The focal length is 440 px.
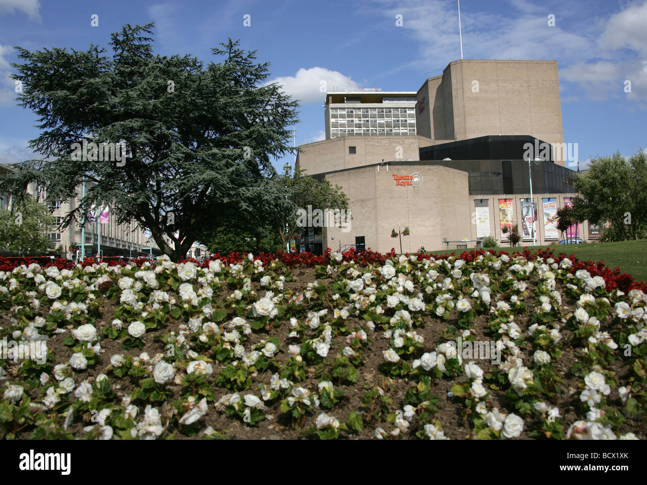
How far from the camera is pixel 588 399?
3360 millimetres

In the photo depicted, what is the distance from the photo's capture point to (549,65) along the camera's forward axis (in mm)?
69230

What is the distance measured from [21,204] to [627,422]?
22.7 meters

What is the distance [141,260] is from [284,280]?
2.42 metres

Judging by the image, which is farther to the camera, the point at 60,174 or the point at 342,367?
the point at 60,174

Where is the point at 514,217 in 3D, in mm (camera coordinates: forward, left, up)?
(56140, -24571, 3153)

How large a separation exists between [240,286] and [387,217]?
45.8 metres

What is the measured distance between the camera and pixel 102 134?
1662 cm

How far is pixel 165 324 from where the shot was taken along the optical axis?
495cm

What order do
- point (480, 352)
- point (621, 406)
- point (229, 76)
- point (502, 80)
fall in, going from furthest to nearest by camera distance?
point (502, 80) > point (229, 76) > point (480, 352) > point (621, 406)

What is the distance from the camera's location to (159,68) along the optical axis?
18.2m

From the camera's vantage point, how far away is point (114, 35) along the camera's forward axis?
18898 millimetres

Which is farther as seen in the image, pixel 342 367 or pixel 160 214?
pixel 160 214

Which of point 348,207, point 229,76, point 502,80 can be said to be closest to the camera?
point 229,76

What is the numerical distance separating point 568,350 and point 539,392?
978 millimetres

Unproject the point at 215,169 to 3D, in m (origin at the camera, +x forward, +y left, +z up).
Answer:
(17.16, 4.22, 2.85)

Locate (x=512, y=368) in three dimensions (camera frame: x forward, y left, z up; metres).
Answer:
(3.75, -1.62, -1.08)

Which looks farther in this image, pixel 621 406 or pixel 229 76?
pixel 229 76

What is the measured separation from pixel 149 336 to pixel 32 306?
1.93 meters

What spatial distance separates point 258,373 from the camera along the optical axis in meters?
4.16

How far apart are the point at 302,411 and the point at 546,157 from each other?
234 feet

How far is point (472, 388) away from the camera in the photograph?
3538 millimetres

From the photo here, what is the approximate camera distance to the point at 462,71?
222 ft
